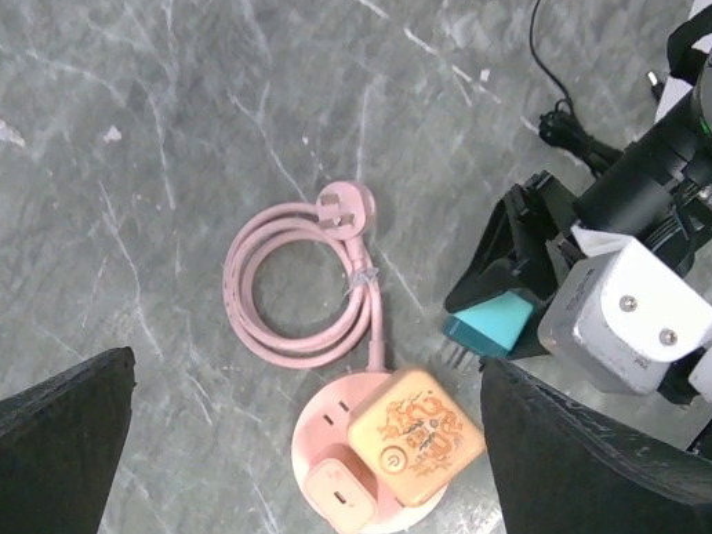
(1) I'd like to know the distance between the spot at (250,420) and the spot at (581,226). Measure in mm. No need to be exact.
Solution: approximately 243 mm
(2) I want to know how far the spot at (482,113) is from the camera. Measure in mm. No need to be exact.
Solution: approximately 409 mm
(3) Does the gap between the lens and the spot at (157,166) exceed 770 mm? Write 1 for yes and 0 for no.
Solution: 0
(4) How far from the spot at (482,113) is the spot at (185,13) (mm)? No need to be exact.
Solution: approximately 219 mm
